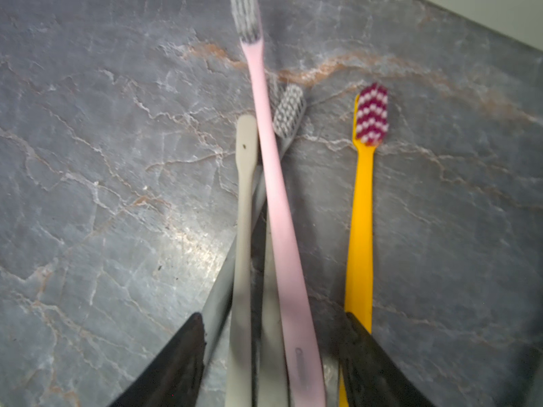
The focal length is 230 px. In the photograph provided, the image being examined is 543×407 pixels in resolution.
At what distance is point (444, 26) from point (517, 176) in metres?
0.07

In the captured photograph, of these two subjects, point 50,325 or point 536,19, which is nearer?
point 536,19

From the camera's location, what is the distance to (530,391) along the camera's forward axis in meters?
0.10

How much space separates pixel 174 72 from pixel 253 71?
60 millimetres

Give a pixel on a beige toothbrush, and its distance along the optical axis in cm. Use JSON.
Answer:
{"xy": [245, 197], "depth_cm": 10.3}

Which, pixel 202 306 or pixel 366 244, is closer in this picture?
pixel 366 244

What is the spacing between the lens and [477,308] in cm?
10.0

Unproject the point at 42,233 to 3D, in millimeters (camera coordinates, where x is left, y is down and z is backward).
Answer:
(145, 18, -144)

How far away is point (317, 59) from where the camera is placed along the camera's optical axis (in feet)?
0.37

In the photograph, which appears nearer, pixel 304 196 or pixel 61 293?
pixel 304 196

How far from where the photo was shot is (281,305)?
102 mm

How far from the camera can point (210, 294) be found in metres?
0.12

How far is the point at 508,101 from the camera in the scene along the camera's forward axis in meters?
0.10

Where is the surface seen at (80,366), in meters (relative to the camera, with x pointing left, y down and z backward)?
(0.113, 0.090, -0.137)

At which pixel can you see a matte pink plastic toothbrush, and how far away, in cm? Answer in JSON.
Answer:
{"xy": [274, 182], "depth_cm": 9.8}

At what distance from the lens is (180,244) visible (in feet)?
0.41

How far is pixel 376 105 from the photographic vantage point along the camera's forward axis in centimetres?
9.2

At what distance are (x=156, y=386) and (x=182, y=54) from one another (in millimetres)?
142

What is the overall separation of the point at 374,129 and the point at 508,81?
6.5 centimetres
